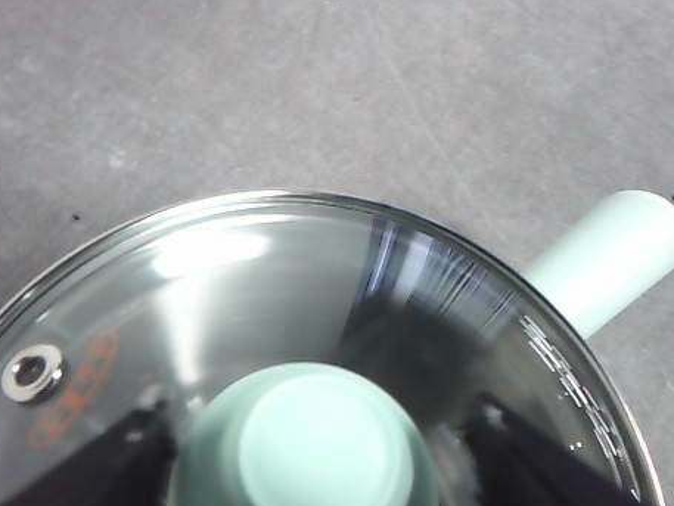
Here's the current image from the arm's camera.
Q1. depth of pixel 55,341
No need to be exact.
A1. 15cm

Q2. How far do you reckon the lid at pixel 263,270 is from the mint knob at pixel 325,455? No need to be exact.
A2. 8cm

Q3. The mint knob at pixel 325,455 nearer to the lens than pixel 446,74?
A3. yes

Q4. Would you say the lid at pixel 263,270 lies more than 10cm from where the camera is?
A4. yes

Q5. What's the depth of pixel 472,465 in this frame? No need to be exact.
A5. 11cm

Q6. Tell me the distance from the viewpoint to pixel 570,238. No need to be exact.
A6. 22cm

